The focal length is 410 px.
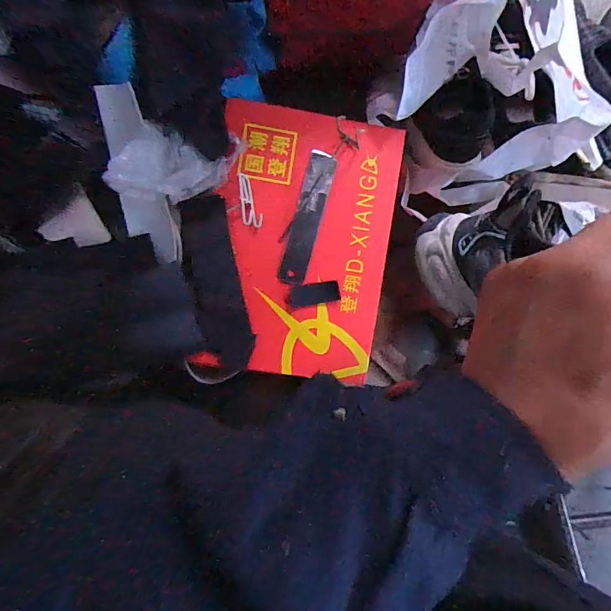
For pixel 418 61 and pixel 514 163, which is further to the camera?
pixel 514 163

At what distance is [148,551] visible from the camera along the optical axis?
0.42 m

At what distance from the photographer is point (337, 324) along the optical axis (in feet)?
1.60

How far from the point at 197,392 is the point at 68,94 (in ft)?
1.17

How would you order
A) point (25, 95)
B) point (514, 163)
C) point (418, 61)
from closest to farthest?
point (25, 95) < point (418, 61) < point (514, 163)

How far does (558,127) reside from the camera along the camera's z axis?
0.43 meters

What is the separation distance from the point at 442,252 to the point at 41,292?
332 mm

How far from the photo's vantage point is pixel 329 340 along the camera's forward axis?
490 millimetres

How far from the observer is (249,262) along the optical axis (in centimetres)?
47.0

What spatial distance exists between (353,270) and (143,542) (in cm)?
36.0

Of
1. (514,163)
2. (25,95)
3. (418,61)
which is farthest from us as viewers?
(514,163)

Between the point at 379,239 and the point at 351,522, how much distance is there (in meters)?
0.33

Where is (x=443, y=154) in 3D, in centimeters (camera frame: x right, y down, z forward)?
(18.8, -20.5, 53.9)

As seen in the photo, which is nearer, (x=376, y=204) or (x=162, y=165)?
(x=162, y=165)

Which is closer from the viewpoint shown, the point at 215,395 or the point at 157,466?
the point at 157,466

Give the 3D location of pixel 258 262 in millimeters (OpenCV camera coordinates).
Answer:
(-55, -51, 473)

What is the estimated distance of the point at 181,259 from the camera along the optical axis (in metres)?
0.46

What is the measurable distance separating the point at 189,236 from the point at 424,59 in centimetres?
32.5

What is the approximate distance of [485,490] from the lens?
0.48 m

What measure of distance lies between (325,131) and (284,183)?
0.08 meters

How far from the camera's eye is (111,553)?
392 millimetres

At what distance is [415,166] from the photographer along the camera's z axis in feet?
1.76

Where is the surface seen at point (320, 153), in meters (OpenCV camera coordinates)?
(0.018, -0.180, 0.472)
